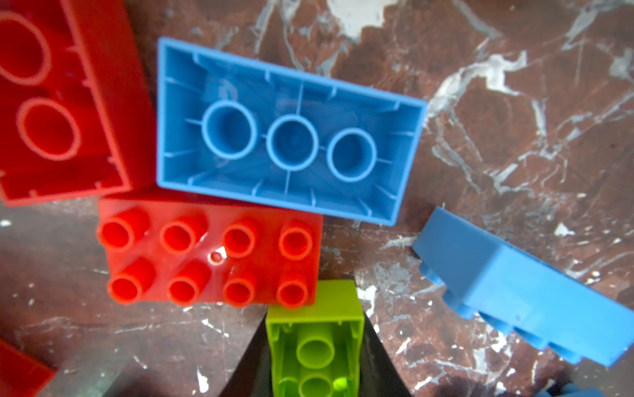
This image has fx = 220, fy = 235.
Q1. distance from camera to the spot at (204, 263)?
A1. It's roughly 6.9 cm from the lens.

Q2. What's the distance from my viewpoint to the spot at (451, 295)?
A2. Roughly 7.2 cm.

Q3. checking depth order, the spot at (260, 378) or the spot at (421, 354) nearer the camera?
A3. The spot at (260, 378) is the nearer one.

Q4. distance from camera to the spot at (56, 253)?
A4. About 8.4 cm from the camera.

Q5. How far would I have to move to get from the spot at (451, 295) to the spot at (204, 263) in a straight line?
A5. Straight line: 7.9 cm.

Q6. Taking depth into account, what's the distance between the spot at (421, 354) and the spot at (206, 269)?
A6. That's roughly 10.9 cm.

